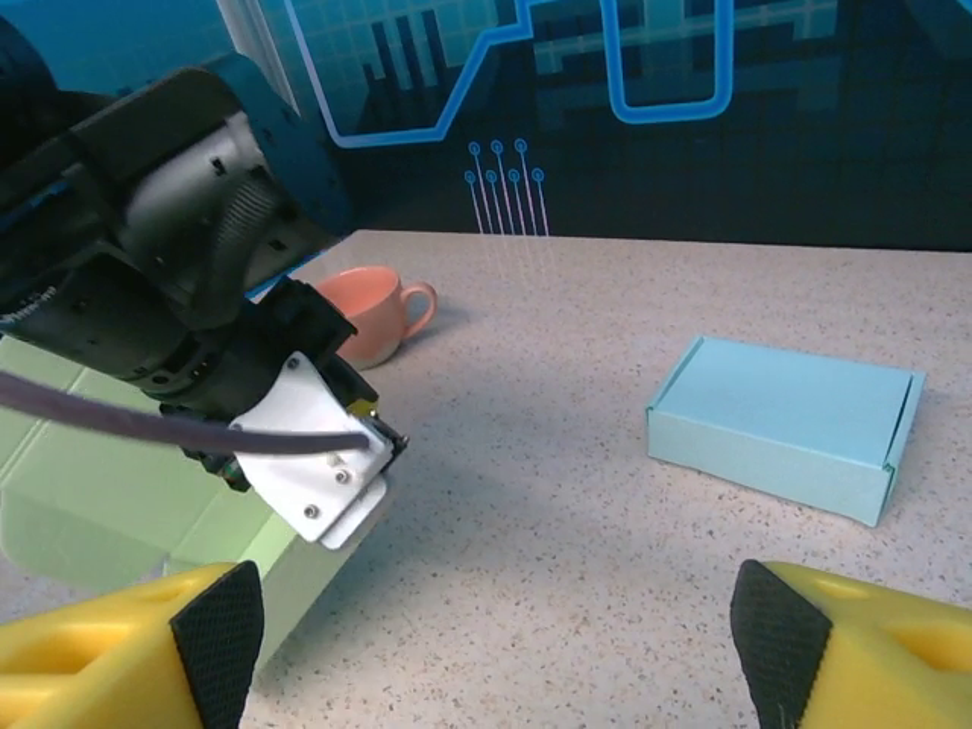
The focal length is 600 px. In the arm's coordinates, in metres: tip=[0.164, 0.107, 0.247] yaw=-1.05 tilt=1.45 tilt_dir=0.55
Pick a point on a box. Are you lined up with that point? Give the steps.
Box: at (91, 509)
Spot straight below the gripper: below the picture
Error right in the picture ~ -0.256 m
Error up in the picture ~ 0.172 m
Picture right, in the arm's axes = (cos(yaw), sin(yaw)) = (cos(-1.05), sin(-1.05)) = (0.498, -0.867)
Picture up, in the arm's axes = (-sin(yaw), cos(yaw)) = (0.867, 0.498)
Move = error right * picture right + error up * picture up = -0.256 * (0.498, -0.867) + 0.172 * (0.867, 0.498) = (0.022, 0.308) m
New position = tip + move = (0.164, 0.107) + (0.022, 0.308) = (0.186, 0.415) m
Distance to move = sqrt(0.022**2 + 0.308**2) = 0.309 m
Lined up (within 0.02 m)? 0.309 >= 0.02, so no
